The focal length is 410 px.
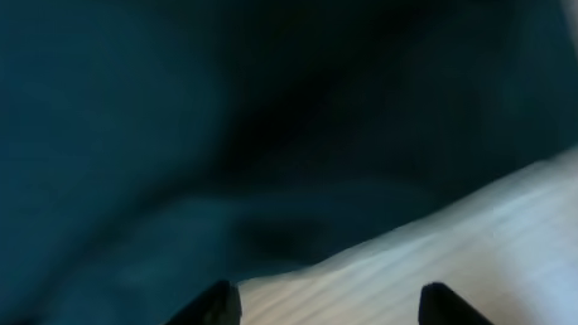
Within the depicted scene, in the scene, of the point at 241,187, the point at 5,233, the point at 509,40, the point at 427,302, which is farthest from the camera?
the point at 5,233

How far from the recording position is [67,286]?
18.8cm

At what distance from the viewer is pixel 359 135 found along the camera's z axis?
0.453 ft

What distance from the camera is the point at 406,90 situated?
128mm

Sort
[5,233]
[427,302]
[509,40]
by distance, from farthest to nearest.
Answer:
[5,233]
[509,40]
[427,302]

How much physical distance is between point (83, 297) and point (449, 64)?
18.0 cm

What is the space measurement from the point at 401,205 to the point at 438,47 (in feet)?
0.20

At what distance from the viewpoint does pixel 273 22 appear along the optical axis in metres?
0.12

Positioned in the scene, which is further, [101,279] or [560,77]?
[101,279]

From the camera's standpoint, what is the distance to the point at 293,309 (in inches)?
7.53

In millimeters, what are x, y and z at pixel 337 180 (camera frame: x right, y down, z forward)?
(18, 7, 148)

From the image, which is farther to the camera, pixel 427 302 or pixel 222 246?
pixel 222 246

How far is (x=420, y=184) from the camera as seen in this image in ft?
0.49

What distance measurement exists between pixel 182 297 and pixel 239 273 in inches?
1.18

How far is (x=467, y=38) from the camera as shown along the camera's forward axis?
0.12 m

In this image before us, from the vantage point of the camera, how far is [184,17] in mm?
122

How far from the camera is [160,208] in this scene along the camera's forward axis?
0.530 feet

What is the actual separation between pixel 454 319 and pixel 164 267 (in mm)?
136

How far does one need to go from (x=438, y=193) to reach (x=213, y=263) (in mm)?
95

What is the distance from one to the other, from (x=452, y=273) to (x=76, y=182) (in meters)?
0.16

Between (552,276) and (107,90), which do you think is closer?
(107,90)

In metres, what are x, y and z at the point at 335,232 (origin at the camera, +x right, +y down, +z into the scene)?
(0.019, 0.028, 0.163)

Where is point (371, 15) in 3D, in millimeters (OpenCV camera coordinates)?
(24, -43, 117)
